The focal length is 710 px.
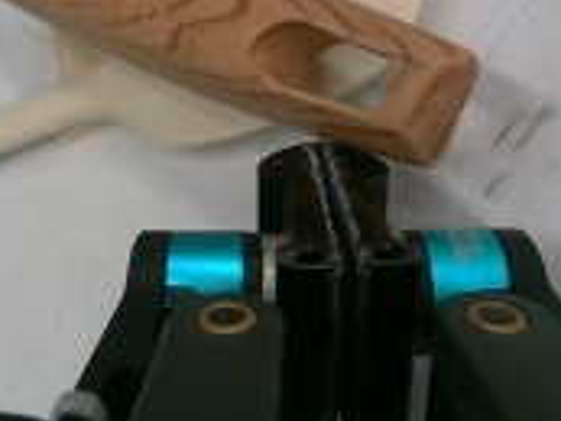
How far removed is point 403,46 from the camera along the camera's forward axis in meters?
0.088

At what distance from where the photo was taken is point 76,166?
15.3 cm

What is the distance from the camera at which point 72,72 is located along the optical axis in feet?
0.518

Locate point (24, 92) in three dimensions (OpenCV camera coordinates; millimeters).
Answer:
(-65, -30, 174)

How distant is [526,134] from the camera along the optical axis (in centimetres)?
10.3

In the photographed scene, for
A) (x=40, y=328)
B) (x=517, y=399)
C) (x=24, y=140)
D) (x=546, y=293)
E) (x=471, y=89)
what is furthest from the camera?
(x=24, y=140)

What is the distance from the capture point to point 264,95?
9.6cm

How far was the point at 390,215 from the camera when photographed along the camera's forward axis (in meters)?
0.104

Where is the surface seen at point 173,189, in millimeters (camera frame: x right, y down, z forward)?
(-21, -4, 135)

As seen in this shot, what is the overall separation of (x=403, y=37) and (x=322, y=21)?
0.011 meters

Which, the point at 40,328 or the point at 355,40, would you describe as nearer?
the point at 355,40

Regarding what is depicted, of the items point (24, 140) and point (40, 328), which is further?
point (24, 140)

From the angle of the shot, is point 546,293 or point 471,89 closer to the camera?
point 546,293

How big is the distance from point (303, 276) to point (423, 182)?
42 millimetres

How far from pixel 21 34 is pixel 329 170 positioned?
0.129 metres

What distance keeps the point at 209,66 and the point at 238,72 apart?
0.035ft

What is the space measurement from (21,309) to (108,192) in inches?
1.22

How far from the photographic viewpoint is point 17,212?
15.8 centimetres

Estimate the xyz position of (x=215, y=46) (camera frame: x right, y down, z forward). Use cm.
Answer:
(-1.0, -2.4, 10.3)

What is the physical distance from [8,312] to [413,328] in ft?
0.340

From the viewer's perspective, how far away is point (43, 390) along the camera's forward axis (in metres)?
0.135

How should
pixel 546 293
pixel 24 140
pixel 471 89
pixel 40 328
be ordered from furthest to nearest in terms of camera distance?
pixel 24 140 > pixel 40 328 > pixel 471 89 > pixel 546 293

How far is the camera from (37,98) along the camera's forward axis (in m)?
0.160
